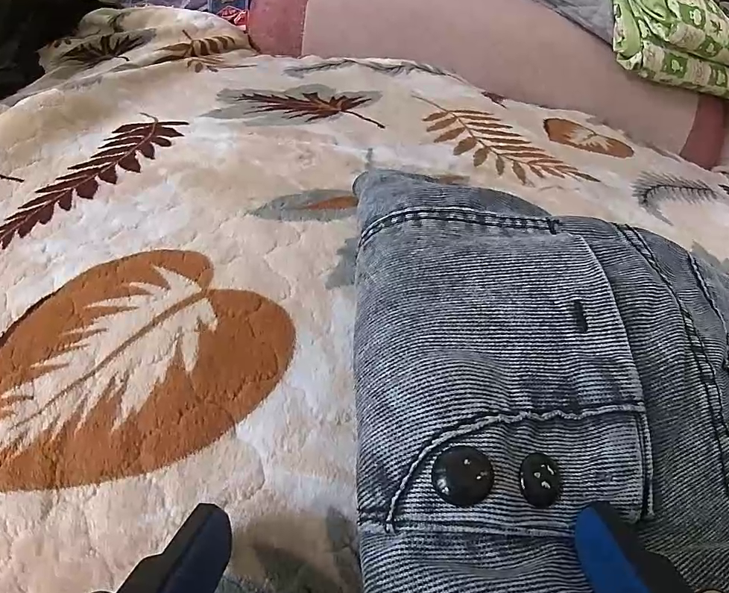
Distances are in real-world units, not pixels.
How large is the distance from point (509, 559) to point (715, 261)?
1.195ft

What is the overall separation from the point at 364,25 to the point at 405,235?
54.2cm

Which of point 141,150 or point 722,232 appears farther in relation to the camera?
point 722,232

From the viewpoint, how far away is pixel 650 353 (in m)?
0.131

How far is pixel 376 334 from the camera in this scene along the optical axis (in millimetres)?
138

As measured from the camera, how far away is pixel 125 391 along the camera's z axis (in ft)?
0.464

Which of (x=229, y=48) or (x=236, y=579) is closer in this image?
(x=236, y=579)

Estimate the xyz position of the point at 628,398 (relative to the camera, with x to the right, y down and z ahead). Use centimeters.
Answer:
(7.8, 2.8, 11.7)

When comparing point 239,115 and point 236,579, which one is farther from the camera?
point 239,115

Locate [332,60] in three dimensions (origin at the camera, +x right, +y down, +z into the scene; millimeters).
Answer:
(-45, -308, 536)

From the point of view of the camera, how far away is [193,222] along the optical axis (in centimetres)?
22.3

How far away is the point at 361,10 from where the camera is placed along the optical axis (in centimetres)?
55.6

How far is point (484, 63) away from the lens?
58.2 cm

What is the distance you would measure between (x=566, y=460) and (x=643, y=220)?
311 mm

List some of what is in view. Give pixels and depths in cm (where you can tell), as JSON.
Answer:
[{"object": "green patterned cloth", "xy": [712, 34]}, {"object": "faded blue-grey denim pants", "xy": [518, 392], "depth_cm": 11.7}]

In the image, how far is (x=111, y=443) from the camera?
12.6cm

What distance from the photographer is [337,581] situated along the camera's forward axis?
0.353ft

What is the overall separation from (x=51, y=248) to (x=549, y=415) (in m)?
0.235
